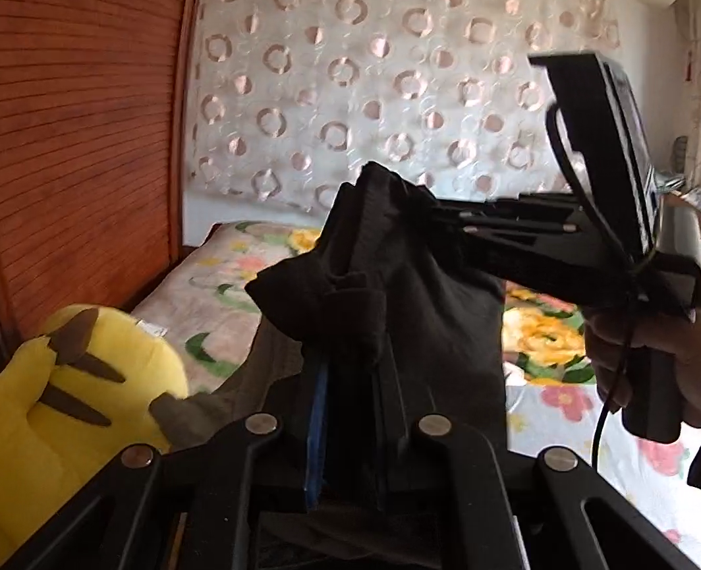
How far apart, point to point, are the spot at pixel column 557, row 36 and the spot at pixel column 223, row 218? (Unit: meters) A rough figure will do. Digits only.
2.02

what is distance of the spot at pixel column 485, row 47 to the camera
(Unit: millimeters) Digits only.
1662

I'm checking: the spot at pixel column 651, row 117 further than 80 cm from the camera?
yes

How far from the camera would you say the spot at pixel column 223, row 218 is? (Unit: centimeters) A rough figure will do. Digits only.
211

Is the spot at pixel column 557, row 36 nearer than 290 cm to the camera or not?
yes

